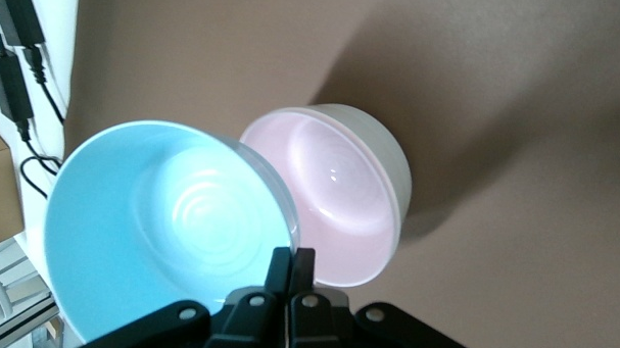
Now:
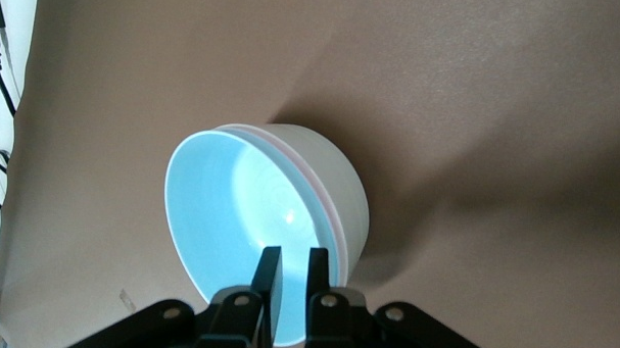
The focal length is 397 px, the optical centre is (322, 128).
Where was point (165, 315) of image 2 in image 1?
on the gripper
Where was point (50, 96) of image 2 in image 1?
[96, 101]
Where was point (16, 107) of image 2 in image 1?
[64, 115]
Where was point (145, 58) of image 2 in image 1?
[187, 58]
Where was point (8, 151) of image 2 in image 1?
[59, 157]
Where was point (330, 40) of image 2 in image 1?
[364, 25]
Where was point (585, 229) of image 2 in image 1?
[607, 169]
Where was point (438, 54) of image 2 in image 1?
[465, 29]
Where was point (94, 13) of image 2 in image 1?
[134, 21]
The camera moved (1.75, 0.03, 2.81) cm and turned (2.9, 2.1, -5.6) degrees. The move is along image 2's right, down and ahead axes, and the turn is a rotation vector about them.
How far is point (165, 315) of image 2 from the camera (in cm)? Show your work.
Same point in image 1: it moves with the camera, so can't triangulate
Depth: about 10.7 cm
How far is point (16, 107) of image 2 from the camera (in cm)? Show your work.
Same point in image 1: (64, 115)
Lens distortion: small
With the camera's turn undone = (64, 115) rotated by (-2.9, -2.1, 5.6) degrees = (45, 109)
Disparity in x = 45 - 16 = 29 px
Pixels from centre = 45 - 322 = -277 px
Depth = (focal length * move right - pixels from centre * move ahead) / disparity = (397 * 1.75 - (-277) * 2.81) / 29 = (694.75 - (-778.37)) / 29 = 1473.12 / 29 = 50.8 cm
